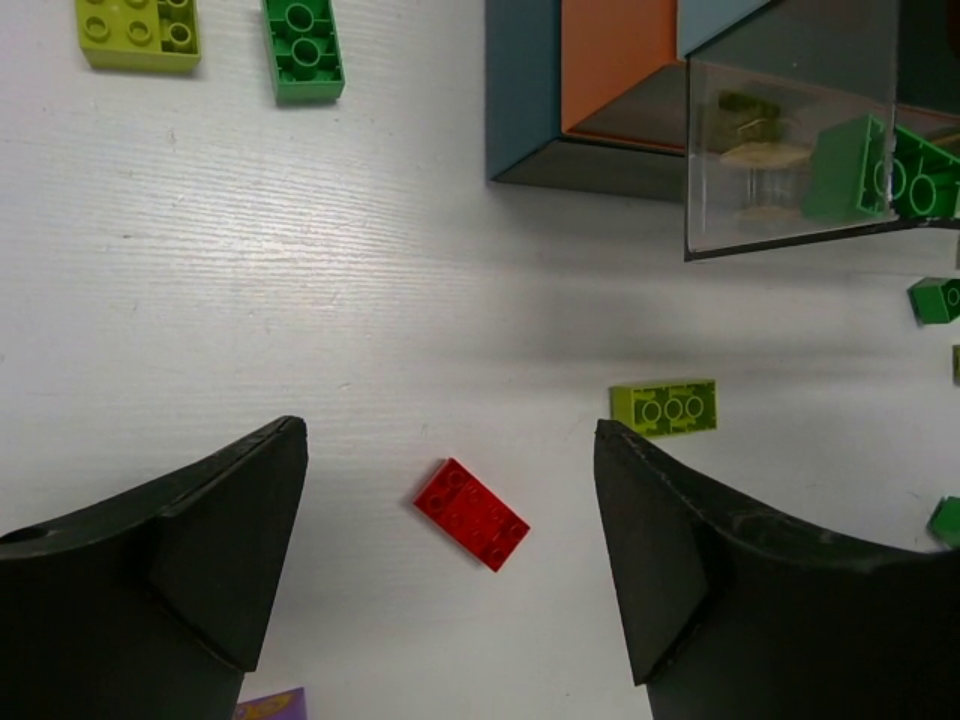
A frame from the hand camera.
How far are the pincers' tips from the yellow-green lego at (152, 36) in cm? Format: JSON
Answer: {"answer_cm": 23.5}
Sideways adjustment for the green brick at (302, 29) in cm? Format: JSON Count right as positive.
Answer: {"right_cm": -7.8}
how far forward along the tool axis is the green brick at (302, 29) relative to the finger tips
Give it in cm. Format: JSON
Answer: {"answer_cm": 22.6}
